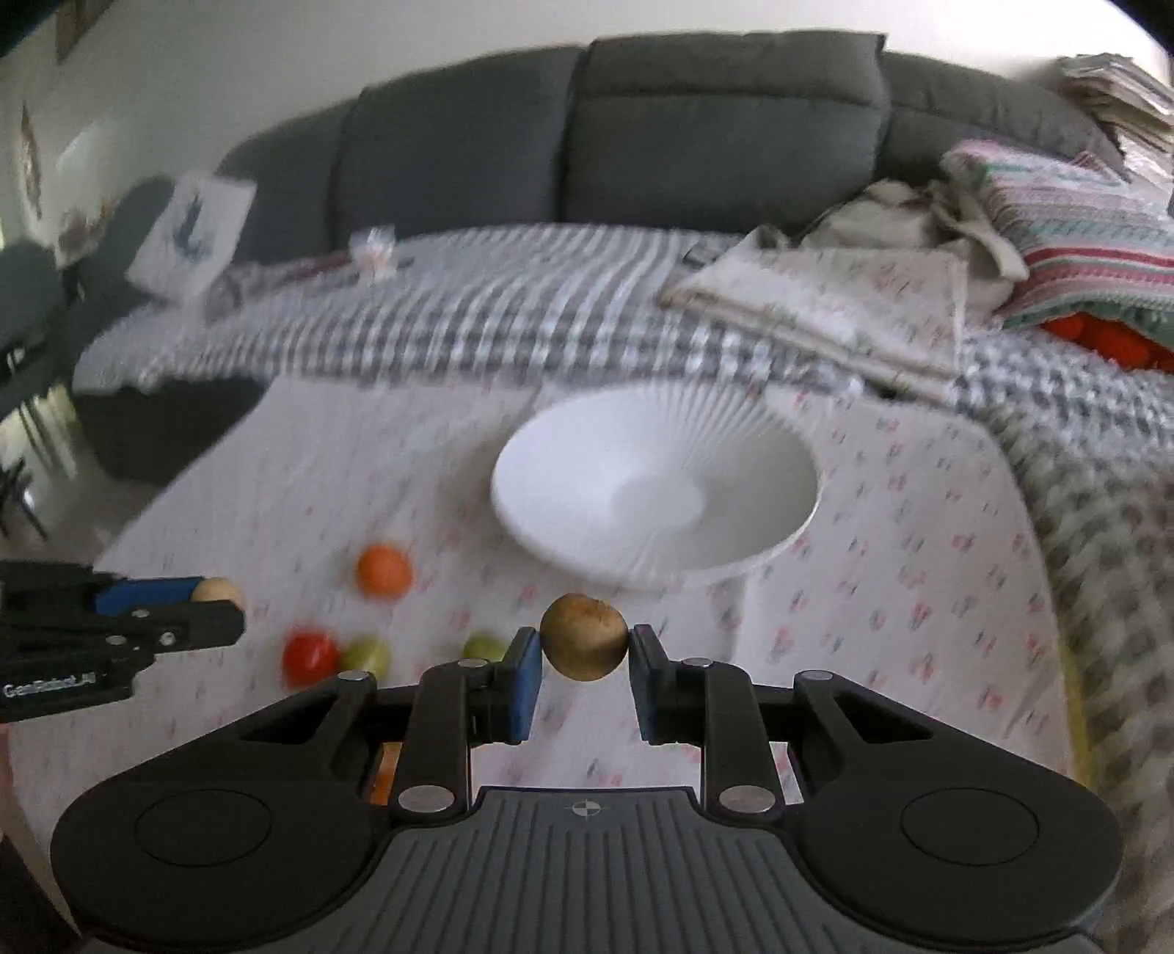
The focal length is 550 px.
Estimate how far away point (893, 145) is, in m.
0.685
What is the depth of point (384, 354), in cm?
58.2
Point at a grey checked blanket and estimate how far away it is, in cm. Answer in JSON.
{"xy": [523, 303], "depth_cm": 56.8}
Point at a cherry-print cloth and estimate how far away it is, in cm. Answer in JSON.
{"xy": [910, 588], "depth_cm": 29.0}
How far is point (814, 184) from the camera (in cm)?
73.9
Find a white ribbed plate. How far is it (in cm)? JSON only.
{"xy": [654, 485], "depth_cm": 39.7}
